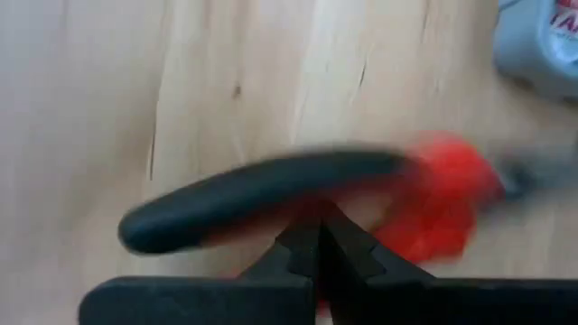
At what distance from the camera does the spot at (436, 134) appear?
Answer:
11.6 centimeters
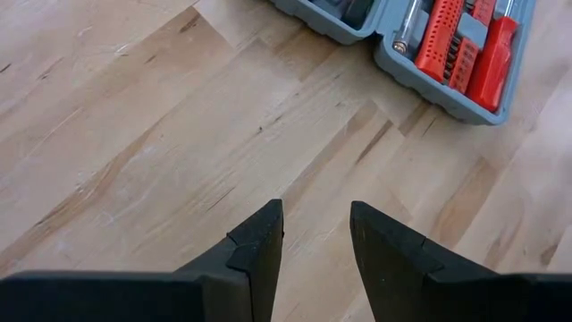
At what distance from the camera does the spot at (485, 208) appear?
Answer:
24.1 centimeters
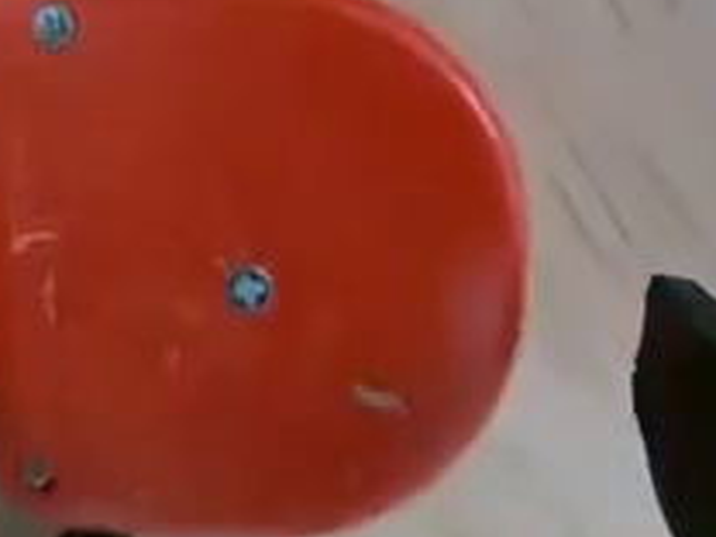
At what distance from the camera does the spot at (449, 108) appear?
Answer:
10.6 centimeters
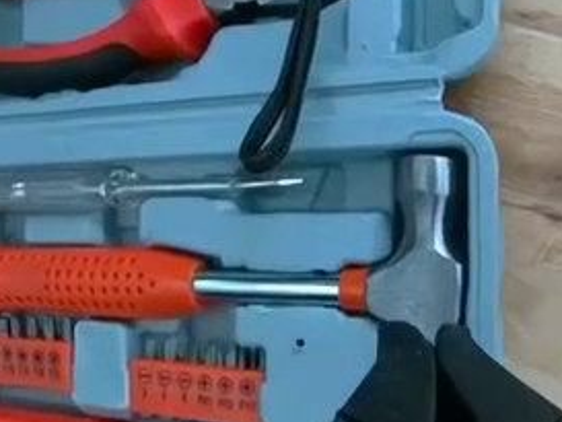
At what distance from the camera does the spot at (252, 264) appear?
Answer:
18.7 centimeters
